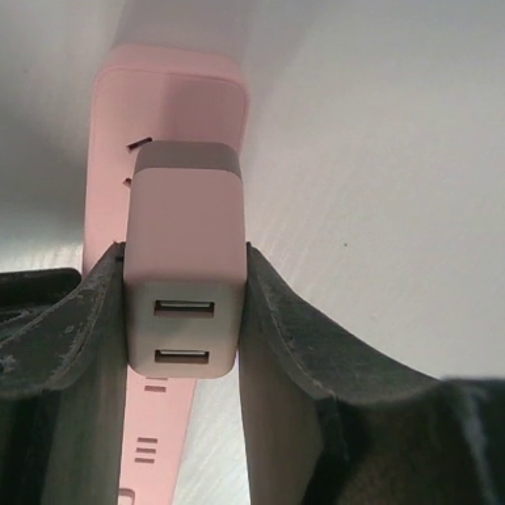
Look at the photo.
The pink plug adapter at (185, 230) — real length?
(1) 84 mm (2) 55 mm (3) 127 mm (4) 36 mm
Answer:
(2)
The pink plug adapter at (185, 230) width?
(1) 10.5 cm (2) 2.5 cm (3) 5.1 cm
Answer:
(2)
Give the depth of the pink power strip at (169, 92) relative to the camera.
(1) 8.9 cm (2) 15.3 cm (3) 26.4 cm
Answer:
(2)
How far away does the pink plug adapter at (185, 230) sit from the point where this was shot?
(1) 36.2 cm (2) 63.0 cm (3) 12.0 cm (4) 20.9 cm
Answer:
(3)
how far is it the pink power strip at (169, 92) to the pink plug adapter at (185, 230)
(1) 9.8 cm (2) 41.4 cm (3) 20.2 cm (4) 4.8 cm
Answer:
(4)
